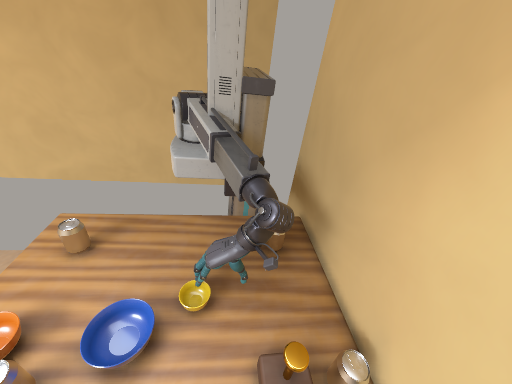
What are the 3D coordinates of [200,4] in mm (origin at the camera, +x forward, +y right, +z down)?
(1724, -436, -1473)

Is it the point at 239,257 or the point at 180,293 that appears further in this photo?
the point at 180,293

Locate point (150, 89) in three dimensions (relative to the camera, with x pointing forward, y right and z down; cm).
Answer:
(200.7, -96.5, -93.7)

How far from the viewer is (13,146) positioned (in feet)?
7.014

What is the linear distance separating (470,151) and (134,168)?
2670 mm

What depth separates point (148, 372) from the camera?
43.6 centimetres

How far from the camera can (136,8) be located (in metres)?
1.693

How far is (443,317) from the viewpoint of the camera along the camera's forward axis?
1.081 ft

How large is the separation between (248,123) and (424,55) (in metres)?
0.512

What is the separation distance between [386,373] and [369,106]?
0.565 meters

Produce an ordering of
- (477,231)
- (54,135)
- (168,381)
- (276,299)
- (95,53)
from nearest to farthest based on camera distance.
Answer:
(477,231)
(168,381)
(276,299)
(95,53)
(54,135)

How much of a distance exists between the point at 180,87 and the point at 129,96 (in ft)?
1.556

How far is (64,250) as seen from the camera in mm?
649

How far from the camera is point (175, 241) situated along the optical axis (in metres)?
0.726

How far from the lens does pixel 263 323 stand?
0.539 meters

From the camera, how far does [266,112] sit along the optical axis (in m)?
0.766

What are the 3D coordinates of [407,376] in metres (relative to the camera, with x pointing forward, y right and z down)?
(0.388, 0.268, 0.326)

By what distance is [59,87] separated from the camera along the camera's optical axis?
1.916 m

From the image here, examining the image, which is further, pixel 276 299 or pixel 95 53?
pixel 95 53

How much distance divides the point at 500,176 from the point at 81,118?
2738 mm

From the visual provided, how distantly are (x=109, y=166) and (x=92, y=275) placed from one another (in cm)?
216.0

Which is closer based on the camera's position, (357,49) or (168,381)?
(168,381)

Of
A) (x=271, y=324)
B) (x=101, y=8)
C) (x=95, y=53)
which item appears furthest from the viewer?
(x=95, y=53)
